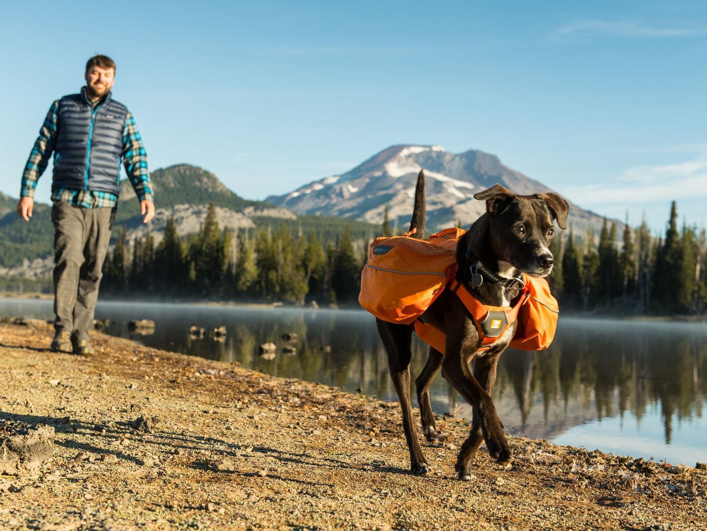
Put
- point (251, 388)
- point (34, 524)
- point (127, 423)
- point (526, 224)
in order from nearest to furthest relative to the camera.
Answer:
point (34, 524)
point (526, 224)
point (127, 423)
point (251, 388)

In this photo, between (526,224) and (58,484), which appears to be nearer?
(58,484)

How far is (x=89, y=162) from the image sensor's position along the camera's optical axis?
10.1 meters

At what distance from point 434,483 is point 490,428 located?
33.0 inches

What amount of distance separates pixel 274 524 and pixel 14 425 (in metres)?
2.25

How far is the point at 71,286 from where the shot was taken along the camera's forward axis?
1034 centimetres

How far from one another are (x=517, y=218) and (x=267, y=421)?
389cm

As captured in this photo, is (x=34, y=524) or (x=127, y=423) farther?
(x=127, y=423)

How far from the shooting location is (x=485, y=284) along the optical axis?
543 cm

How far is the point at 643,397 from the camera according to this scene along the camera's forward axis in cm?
1410

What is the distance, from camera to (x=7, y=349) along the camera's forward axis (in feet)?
36.4

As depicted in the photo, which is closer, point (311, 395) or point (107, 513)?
point (107, 513)

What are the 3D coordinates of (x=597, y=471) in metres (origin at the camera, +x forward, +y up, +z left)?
(6.46, -1.96, -2.33)

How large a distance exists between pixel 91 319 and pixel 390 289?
691cm

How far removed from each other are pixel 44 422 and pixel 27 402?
850 mm

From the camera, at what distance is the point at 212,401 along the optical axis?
849 centimetres

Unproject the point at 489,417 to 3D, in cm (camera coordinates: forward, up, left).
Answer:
(486, -109, -98)

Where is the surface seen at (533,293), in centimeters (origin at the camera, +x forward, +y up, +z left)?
(599, -25, -159)

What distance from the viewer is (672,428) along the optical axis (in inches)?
426

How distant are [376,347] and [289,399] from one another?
1446cm

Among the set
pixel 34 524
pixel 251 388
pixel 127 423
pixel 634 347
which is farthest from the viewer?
pixel 634 347

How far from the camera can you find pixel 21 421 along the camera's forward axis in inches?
233

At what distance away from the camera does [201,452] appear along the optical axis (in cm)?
566
